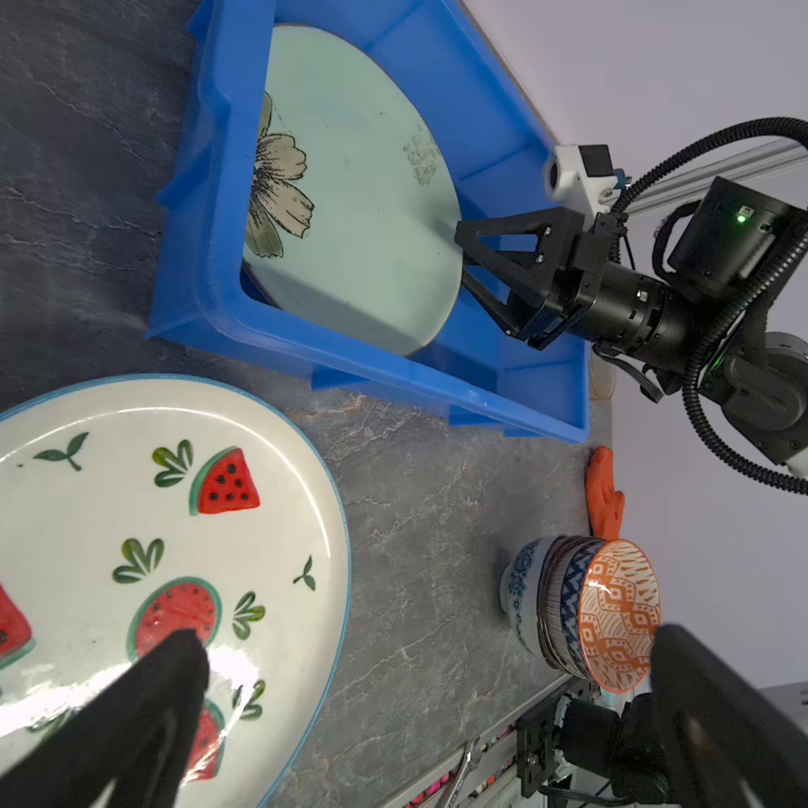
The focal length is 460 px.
**Quick one: is the flower near (282, 206) leftward of the tool tip? Return a boolean.**
true

**Looking at the image, does the blue plastic bin near (443, 57) sit to the right of the end effector? Return a boolean.**
true

**By how much should the gripper move forward to bring its tips level with the flower near (282, 206)? (Unit: mm) Digits only.**
232

**I'm the arm. In my wrist camera, how far is the flower near (282, 206) above or below where I'm pointing? (Unit: mm)**
60 up

